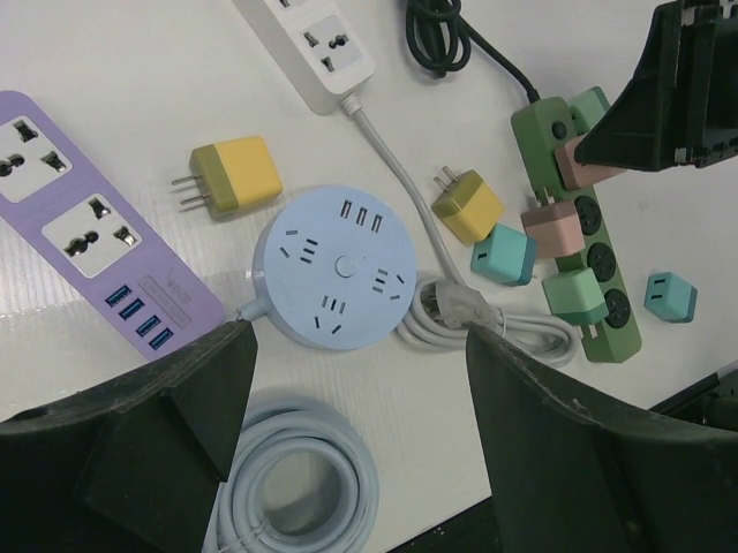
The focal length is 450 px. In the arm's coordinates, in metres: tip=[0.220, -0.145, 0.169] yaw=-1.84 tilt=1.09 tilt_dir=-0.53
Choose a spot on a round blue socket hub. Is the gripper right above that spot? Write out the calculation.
Round blue socket hub: pixel (334, 258)
Going straight down, the gripper lands at: (258, 334)
Error right in the image ~ 0.041 m
Error up in the image ~ 0.050 m
Image right, in the arm's axes = (cos(yaw), sin(yaw)) = (cos(-1.84), sin(-1.84)) = (-0.266, -0.964)
Image up, in the arm's axes = (-sin(yaw), cos(yaw)) = (0.964, -0.266)
Move = error right * image right + error up * image up = 0.041 * (-0.266, -0.964) + 0.050 * (0.964, -0.266) = (0.037, -0.053) m
Target = tip + move = (0.220, -0.145) + (0.037, -0.053) = (0.257, -0.198) m
Distance to move = sqrt(0.037**2 + (-0.053)**2) = 0.065 m
Lined up (within 0.02 m)? 0.065 >= 0.02, so no
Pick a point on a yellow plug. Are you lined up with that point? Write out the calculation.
Yellow plug: pixel (234, 172)
Going straight down, the gripper lands at: (258, 334)
Error right in the image ~ -0.025 m
Error up in the image ~ 0.097 m
Image right, in the arm's axes = (cos(yaw), sin(yaw)) = (cos(-1.84), sin(-1.84)) = (-0.266, -0.964)
Image up, in the arm's axes = (-sin(yaw), cos(yaw)) = (0.964, -0.266)
Move = error right * image right + error up * image up = -0.025 * (-0.266, -0.964) + 0.097 * (0.964, -0.266) = (0.100, -0.002) m
Target = tip + move = (0.220, -0.145) + (0.100, -0.002) = (0.320, -0.147) m
Distance to move = sqrt(0.100**2 + (-0.002)**2) = 0.100 m
Lined up (within 0.02 m)? 0.100 >= 0.02, so no
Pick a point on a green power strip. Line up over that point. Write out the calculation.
Green power strip: pixel (547, 123)
Going straight down, the gripper lands at: (258, 334)
Error right in the image ~ 0.236 m
Error up in the image ~ 0.189 m
Image right, in the arm's axes = (cos(yaw), sin(yaw)) = (cos(-1.84), sin(-1.84)) = (-0.266, -0.964)
Image up, in the arm's axes = (-sin(yaw), cos(yaw)) = (0.964, -0.266)
Move = error right * image right + error up * image up = 0.236 * (-0.266, -0.964) + 0.189 * (0.964, -0.266) = (0.119, -0.278) m
Target = tip + move = (0.220, -0.145) + (0.119, -0.278) = (0.339, -0.423) m
Distance to move = sqrt(0.119**2 + (-0.278)**2) = 0.302 m
Already lined up (within 0.02 m)? 0.302 >= 0.02, so no
